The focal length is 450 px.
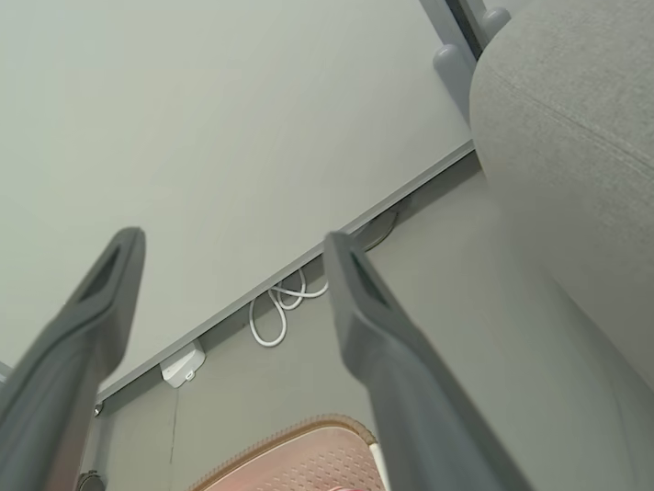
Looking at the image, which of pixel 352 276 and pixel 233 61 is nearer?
pixel 352 276

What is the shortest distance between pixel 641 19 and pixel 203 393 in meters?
0.81

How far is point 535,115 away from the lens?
1.136 feet

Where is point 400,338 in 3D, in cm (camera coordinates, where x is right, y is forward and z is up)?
(1.2, 8.0, -1.6)

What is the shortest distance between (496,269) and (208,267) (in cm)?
45.6

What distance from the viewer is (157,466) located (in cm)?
78.0

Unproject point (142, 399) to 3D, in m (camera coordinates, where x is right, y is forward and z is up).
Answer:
(-0.399, 0.931, -0.337)

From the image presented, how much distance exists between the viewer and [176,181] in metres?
0.68

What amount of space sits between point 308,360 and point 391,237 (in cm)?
26.8

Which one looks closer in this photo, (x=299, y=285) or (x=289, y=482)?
(x=289, y=482)

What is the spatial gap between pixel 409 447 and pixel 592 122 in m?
0.29

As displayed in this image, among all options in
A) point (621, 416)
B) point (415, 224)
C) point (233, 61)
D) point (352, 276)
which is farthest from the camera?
point (415, 224)

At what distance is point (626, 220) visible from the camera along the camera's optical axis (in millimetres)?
275

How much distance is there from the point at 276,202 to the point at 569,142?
491 millimetres

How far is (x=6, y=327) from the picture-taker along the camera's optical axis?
0.74 m

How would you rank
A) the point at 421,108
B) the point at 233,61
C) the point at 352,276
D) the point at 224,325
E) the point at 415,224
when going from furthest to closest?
the point at 224,325, the point at 415,224, the point at 421,108, the point at 233,61, the point at 352,276

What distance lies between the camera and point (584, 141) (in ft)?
0.99

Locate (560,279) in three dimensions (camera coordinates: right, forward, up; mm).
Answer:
(211, 459, -30)

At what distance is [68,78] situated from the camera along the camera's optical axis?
0.55 metres

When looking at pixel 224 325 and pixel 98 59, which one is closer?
pixel 98 59

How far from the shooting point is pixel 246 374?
2.681 feet

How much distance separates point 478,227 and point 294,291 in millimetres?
349

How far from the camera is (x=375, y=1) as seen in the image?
0.61m
